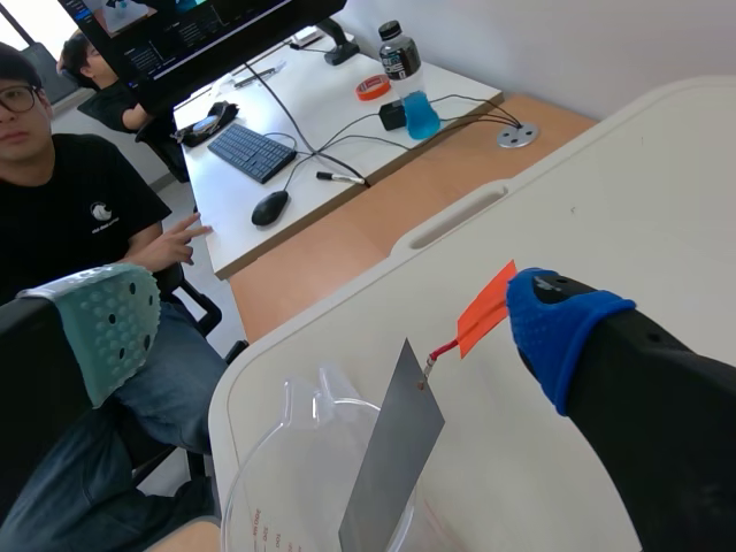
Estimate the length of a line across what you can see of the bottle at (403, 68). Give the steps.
Real size ~ 22.7 cm
Opposite edges: (388, 22), (427, 137)
Apparent size = sqrt((427 - 388)**2 + (137 - 22)**2) = 121 px
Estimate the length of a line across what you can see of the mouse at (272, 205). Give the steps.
Real size ~ 9.9 cm
Opposite edges: (254, 224), (287, 192)
Apparent size = sqrt((287 - 254)**2 + (224 - 192)**2) = 46 px
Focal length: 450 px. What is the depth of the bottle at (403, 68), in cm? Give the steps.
Distance = focal length * real size / apparent size = 450 * 22.7 / 121 = 84.4 cm
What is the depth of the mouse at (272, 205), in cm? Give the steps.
Distance = focal length * real size / apparent size = 450 * 9.9 / 46 = 96.8 cm
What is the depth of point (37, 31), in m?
2.625
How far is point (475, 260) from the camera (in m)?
0.368
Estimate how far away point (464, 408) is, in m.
0.295
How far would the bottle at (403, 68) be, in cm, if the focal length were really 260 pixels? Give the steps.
Distance = focal length * real size / apparent size = 260 * 22.7 / 121 = 48.8 cm
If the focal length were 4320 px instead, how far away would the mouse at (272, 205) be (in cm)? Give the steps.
Distance = focal length * real size / apparent size = 4320 * 9.9 / 46 = 929.7 cm
